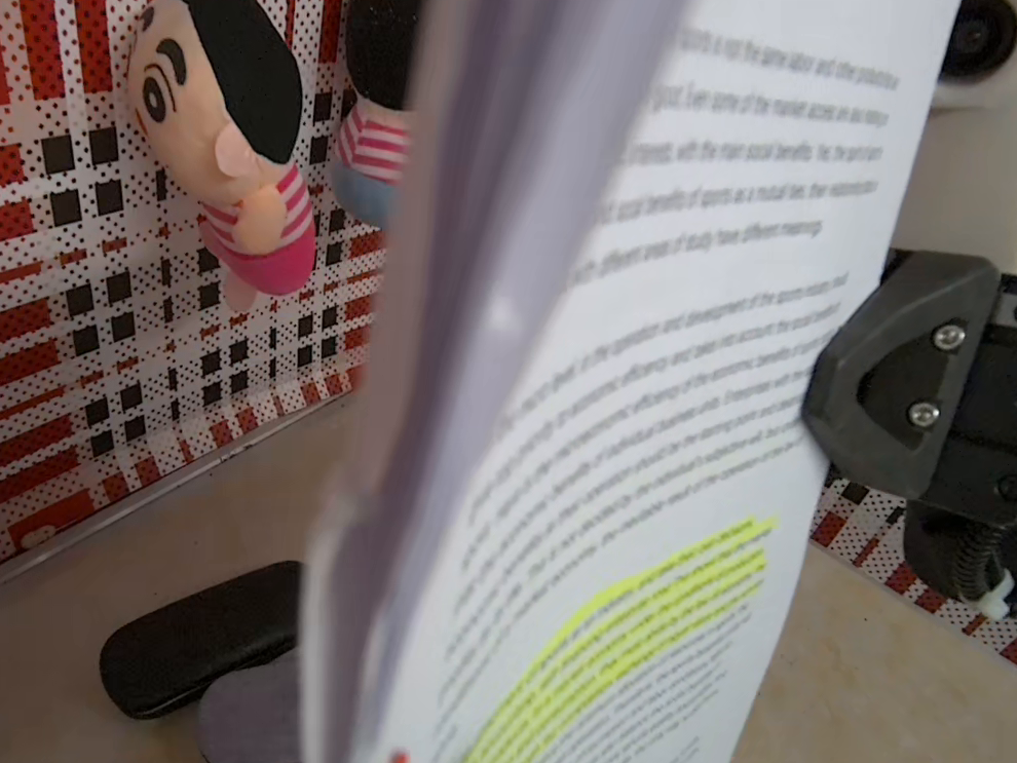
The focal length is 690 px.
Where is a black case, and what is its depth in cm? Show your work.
Position in the image: (221, 630)
Edges: (189, 597), (223, 674)
Size in pixels = √((223 − 189)² + (674 − 597)²) = 84 px
True size ≈ 5.7 cm
Distance = focal length × true size / size in pixels = 690 × 5.7 / 84 = 46.8 cm
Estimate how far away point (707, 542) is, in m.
0.16
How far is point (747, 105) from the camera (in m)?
0.10
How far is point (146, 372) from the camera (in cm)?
59.2
